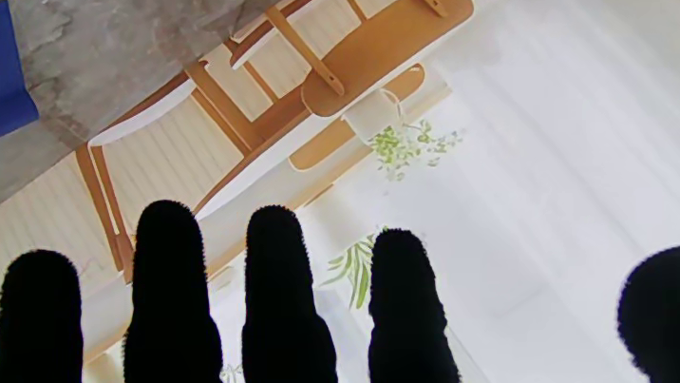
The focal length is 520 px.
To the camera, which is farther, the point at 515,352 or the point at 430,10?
the point at 430,10

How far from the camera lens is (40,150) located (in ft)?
1.451

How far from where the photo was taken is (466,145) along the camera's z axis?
45.5 cm

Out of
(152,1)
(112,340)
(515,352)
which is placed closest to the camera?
(152,1)

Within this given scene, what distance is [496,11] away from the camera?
1.552 ft

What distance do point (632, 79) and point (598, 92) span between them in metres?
0.030

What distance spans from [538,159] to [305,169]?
201 mm

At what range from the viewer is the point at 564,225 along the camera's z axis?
17.14 inches

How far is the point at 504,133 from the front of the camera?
1.485ft

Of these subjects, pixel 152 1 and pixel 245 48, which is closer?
pixel 152 1

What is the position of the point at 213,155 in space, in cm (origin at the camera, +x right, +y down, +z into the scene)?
(-12.2, -3.5, 49.2)

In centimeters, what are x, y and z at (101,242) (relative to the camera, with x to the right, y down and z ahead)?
(-22.8, 4.9, 48.5)

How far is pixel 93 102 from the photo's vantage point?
0.421 meters

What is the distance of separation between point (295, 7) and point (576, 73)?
0.262 m

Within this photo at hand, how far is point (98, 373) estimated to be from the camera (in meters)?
0.466

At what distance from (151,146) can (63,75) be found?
16.0 cm

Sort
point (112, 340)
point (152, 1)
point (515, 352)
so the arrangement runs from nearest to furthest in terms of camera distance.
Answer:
1. point (152, 1)
2. point (515, 352)
3. point (112, 340)

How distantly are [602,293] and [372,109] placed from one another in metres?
0.241

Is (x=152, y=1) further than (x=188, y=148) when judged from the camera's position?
No

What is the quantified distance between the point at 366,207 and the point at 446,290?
9.7cm

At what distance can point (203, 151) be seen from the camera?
1.620 feet

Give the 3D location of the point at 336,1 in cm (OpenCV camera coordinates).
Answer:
(-0.4, -18.3, 49.6)

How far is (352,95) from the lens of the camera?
47.4cm
